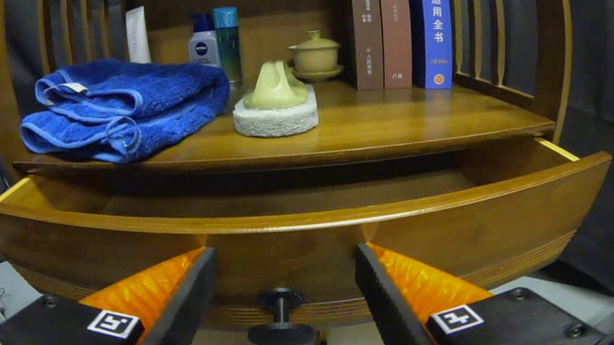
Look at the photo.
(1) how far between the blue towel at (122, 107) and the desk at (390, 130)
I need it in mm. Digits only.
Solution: 220
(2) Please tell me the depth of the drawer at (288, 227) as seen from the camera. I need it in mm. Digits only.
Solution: 138
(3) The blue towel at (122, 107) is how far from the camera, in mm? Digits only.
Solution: 209
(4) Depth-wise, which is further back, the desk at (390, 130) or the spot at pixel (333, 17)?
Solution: spot at pixel (333, 17)
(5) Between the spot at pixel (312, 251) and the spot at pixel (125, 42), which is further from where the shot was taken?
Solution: spot at pixel (125, 42)
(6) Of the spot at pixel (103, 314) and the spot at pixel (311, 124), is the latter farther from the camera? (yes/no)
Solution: yes
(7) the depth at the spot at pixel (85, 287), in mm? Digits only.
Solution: 156
